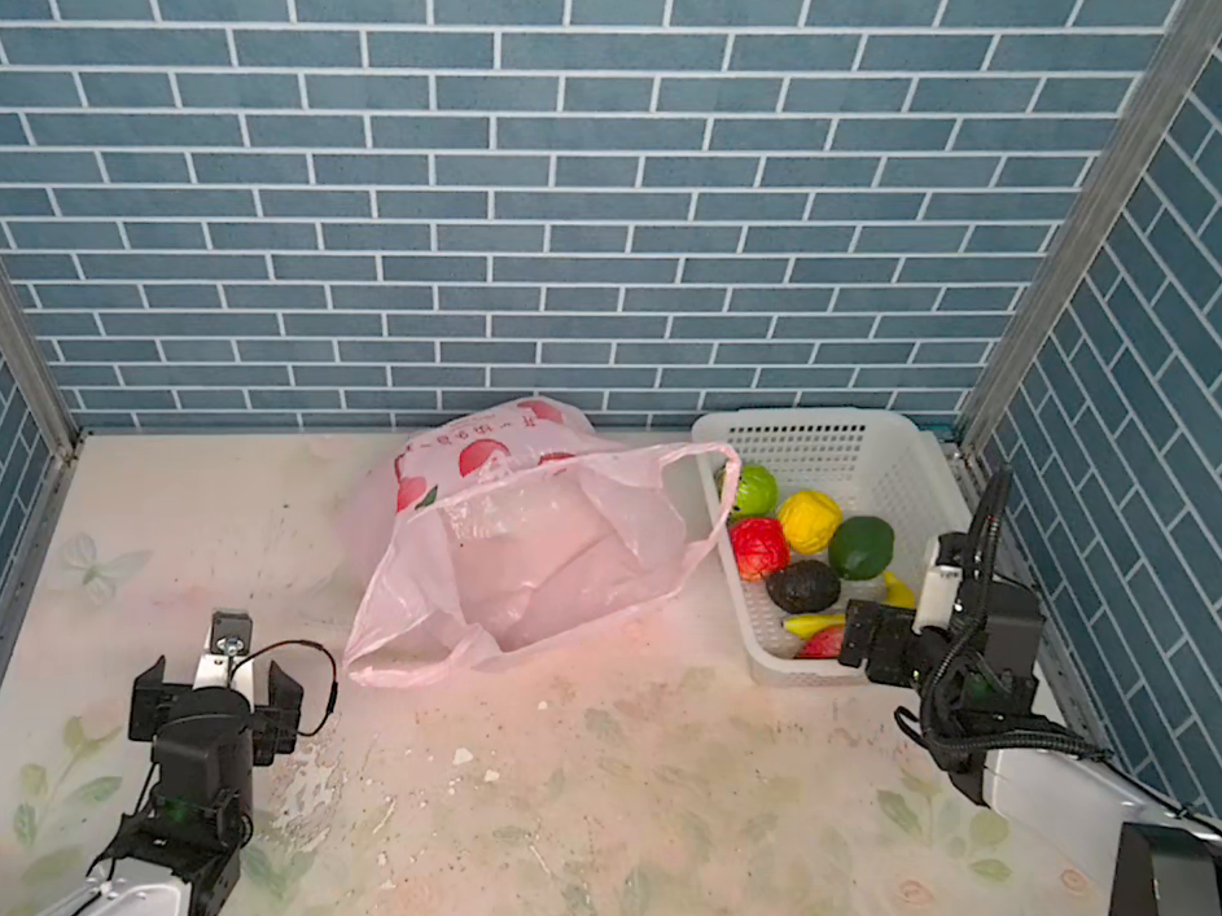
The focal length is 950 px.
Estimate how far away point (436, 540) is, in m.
0.917
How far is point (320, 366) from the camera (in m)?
1.195
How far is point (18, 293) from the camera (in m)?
1.114
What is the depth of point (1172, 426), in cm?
91.8
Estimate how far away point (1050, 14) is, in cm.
87.9
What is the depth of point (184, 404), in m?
1.252
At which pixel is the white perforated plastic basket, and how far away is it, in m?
(876, 464), 1.161 m
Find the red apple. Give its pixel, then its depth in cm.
(758, 546), 103.8 cm
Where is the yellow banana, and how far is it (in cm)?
(793, 626), 101.7 cm
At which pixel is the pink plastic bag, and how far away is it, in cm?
(512, 530), 113.3 cm
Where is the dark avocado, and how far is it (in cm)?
(804, 587), 102.0 cm
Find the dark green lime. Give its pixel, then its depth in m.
(861, 547), 1.068 m
